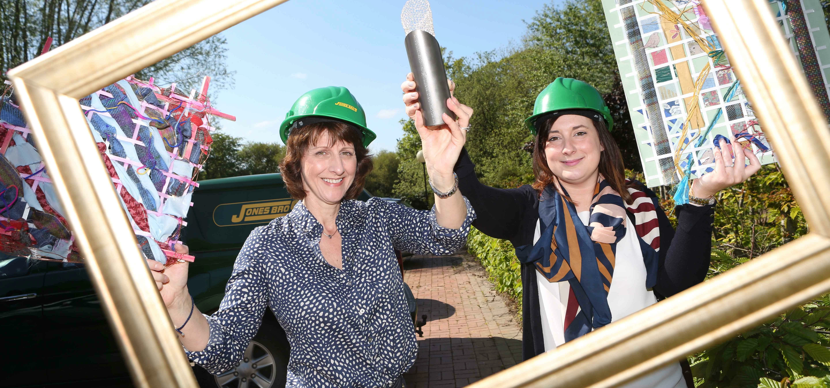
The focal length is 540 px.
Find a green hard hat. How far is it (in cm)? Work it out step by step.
Position in the image: (329, 109)
Edges: (289, 110), (365, 113)
Span in pixels = √((365 - 289)² + (113 - 110)²) = 76 px
True span ≈ 18.0 cm
Depth = focal length · true span / span in pixels = 540 · 18.0 / 76 = 127.9 cm
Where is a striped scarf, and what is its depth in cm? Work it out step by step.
Position in the image: (592, 250)
Edges: (565, 340), (630, 181)
Span in pixels = √((630 - 565)² + (340 - 181)²) = 172 px
True span ≈ 40.4 cm
Depth = focal length · true span / span in pixels = 540 · 40.4 / 172 = 126.8 cm
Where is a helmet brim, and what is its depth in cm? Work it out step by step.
Position in the image: (293, 119)
Edges: (281, 123), (377, 135)
Span in pixels = √((377 - 281)² + (135 - 123)²) = 97 px
True span ≈ 23.9 cm
Depth = focal length · true span / span in pixels = 540 · 23.9 / 97 = 133.1 cm
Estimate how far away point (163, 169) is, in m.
0.829
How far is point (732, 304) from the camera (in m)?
0.625
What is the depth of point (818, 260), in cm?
61.8
